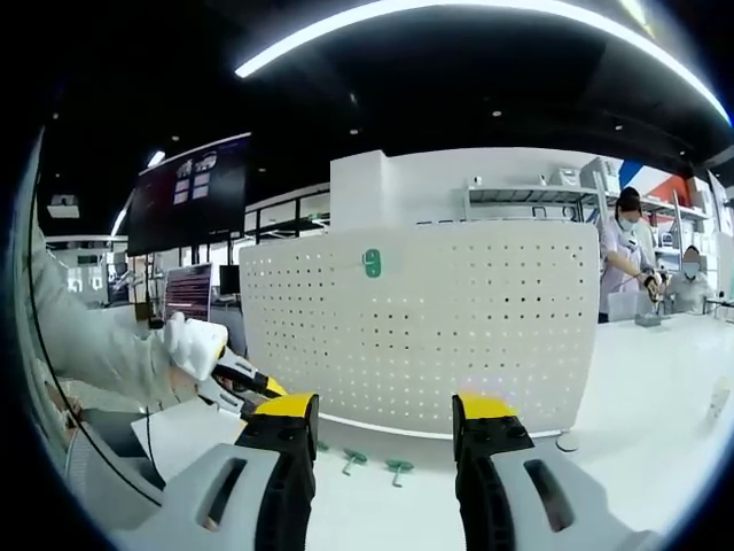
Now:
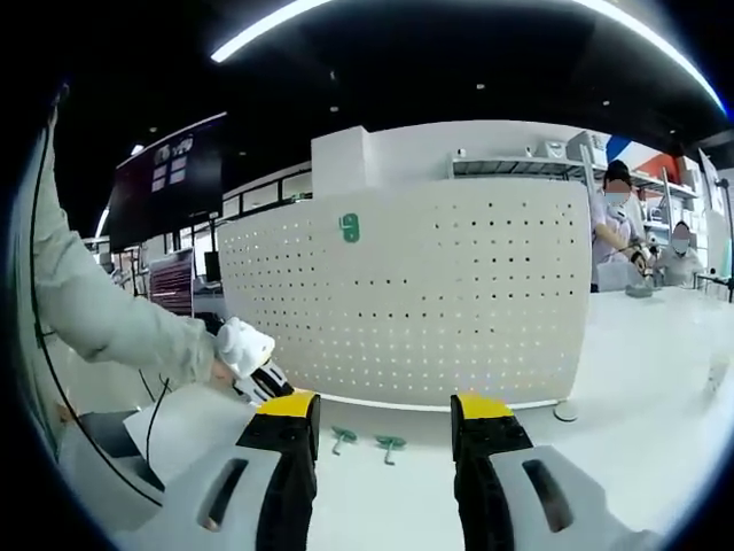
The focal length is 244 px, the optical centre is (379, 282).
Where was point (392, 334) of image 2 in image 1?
[407, 365]
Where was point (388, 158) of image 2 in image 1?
[405, 183]
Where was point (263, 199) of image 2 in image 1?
[280, 216]
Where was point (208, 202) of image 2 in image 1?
[230, 221]
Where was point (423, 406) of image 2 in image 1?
[433, 434]
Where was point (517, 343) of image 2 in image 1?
[525, 377]
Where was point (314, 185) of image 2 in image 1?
[332, 206]
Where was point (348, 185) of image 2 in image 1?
[365, 209]
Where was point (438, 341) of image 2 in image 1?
[450, 373]
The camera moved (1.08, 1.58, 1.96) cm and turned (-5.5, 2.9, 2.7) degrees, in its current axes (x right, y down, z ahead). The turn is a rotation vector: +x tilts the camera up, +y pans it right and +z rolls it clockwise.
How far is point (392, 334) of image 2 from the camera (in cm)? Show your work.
Match in image 1: (407, 365)
Lens distortion: small
With the camera's turn undone = (407, 365) rotated by (5.5, -2.9, -2.7) degrees = (397, 338)
Parallax in x = 397 - 392 = 5 px, too small to triangulate
Estimated depth: about 37.3 cm
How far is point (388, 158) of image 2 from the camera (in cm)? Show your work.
Match in image 1: (405, 183)
Lens distortion: too large to triangulate
Estimated depth: about 273.2 cm
